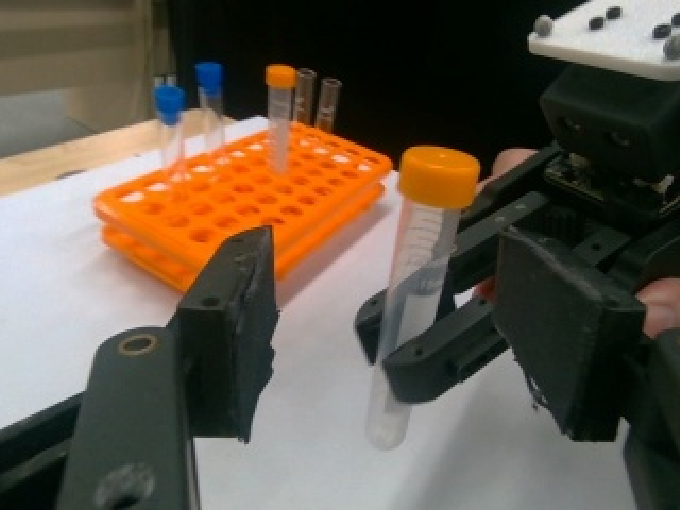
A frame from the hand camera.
Question: From the camera, how far is the spot at (470,345)? Round it. Write numbers in words.
Answer: fourteen centimetres

Question: From the camera, how far is the upright orange-capped tube at (419,287)? Round it. Write numbers in words.
Answer: fourteen centimetres

Question: From the camera, how far is the spot at (232,256)? Round it. Write numbers in words.
Answer: nine centimetres

Question: From the camera, how far is the spot at (678,179)? Round it. Write numbers in words.
Answer: fifteen centimetres

Question: From the camera, how far is the spot at (143,71)? Round it. Write numbers in words.
Answer: one hundred sixty-nine centimetres

Question: From the camera, how far is the spot at (549,162)? Round it. Write numbers in words.
Answer: nineteen centimetres

